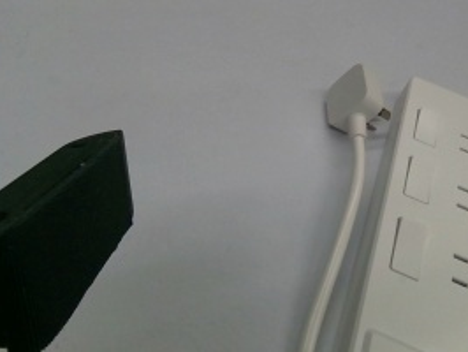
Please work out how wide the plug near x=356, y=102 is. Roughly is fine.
4 cm
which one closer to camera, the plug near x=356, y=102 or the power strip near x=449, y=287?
The power strip
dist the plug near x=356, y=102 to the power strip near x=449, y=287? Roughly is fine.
11 cm
